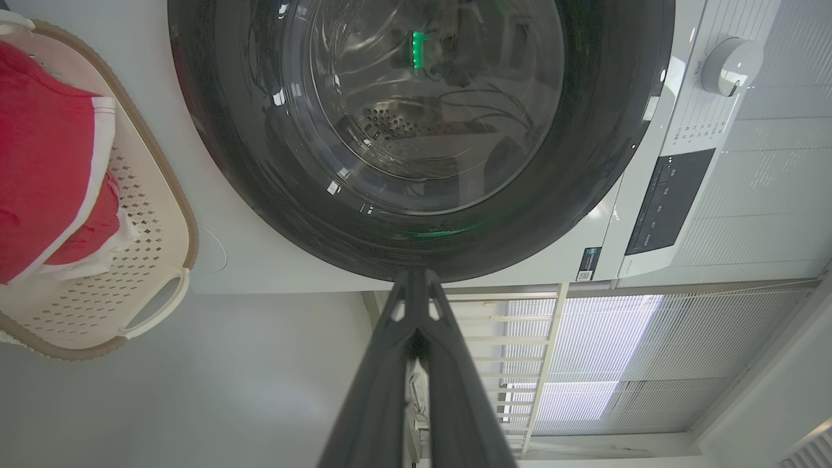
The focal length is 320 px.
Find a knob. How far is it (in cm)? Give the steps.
Location: (735, 59)
Edge pixels: (723, 95), (741, 39)
Size in the image = √((741 - 723)² + (95 - 39)²) = 59 px
Actual size ≈ 5.6 cm
Distance from the camera = focal length × actual size / size in the image = 320 × 5.6 / 59 = 30.4 cm
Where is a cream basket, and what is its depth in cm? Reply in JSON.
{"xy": [65, 317], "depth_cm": 32.2}
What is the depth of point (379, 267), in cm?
43.0
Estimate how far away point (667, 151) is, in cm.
39.2
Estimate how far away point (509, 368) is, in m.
1.91
